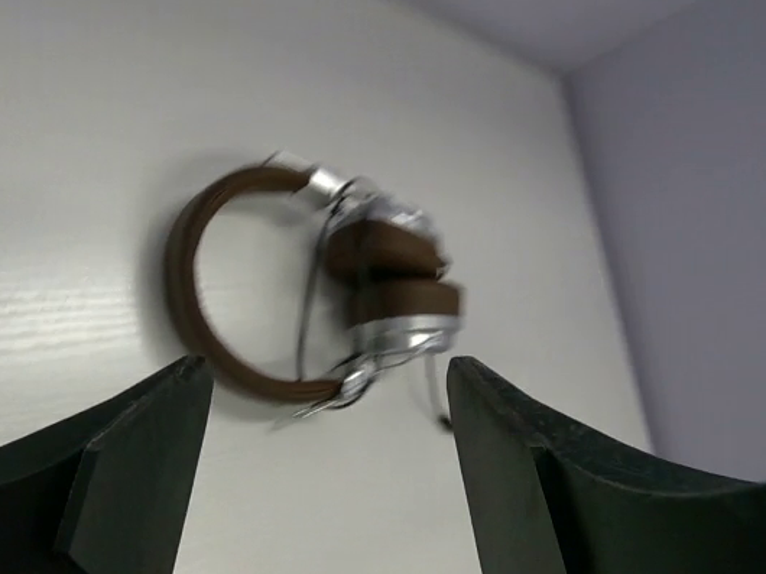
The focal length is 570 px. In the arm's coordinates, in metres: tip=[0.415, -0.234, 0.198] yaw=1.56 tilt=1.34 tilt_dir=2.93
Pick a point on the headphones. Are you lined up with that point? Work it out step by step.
Headphones: at (377, 245)
Spot straight below the gripper: (94, 440)
Error right in the image ≈ 0.129 m
Error up in the image ≈ 0.124 m
Image right, in the arm's axes = (cos(yaw), sin(yaw)) = (cos(1.56), sin(1.56)) = (0.011, 1.000)
Image up, in the arm's axes = (-sin(yaw), cos(yaw)) = (-1.000, 0.011)
Move = error right * image right + error up * image up = 0.129 * (0.011, 1.000) + 0.124 * (-1.000, 0.011) = (-0.123, 0.130) m
Goal = tip + move = (0.415, -0.234) + (-0.123, 0.130) = (0.292, -0.104) m
Distance to move = sqrt((-0.123)^2 + 0.130^2) = 0.179 m
Lined up (within 0.02 m)? 0.179 >= 0.02, so no
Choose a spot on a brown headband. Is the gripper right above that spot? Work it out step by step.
Brown headband: at (259, 180)
Spot straight below the gripper: (94, 440)
Error right in the image ≈ 0.056 m
Error up in the image ≈ 0.153 m
Image right, in the arm's axes = (cos(yaw), sin(yaw)) = (cos(1.56), sin(1.56)) = (0.011, 1.000)
Image up, in the arm's axes = (-sin(yaw), cos(yaw)) = (-1.000, 0.011)
Move = error right * image right + error up * image up = 0.056 * (0.011, 1.000) + 0.153 * (-1.000, 0.011) = (-0.152, 0.058) m
Goal = tip + move = (0.415, -0.234) + (-0.152, 0.058) = (0.263, -0.176) m
Distance to move = sqrt((-0.152)^2 + 0.058^2) = 0.163 m
Lined up (within 0.02 m)? 0.163 >= 0.02, so no
